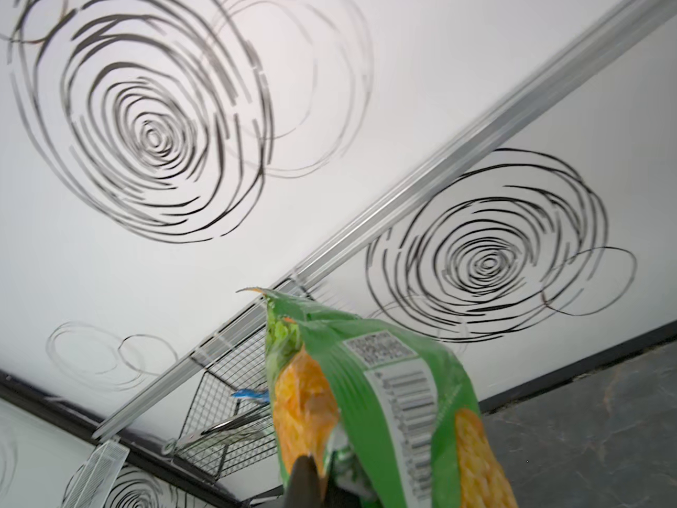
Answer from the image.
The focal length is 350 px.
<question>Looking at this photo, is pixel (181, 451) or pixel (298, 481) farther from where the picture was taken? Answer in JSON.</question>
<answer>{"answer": "pixel (181, 451)"}</answer>
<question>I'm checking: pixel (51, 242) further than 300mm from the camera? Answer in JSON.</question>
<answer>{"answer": true}</answer>
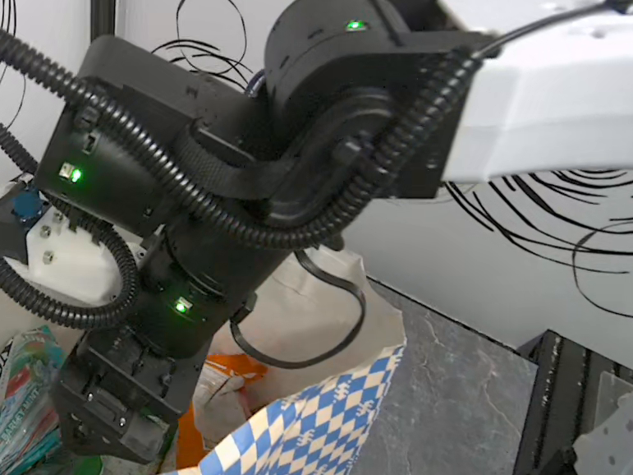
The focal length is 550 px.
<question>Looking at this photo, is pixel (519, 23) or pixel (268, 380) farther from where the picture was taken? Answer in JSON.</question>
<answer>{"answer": "pixel (268, 380)"}</answer>
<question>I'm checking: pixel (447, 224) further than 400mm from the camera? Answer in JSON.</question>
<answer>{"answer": true}</answer>
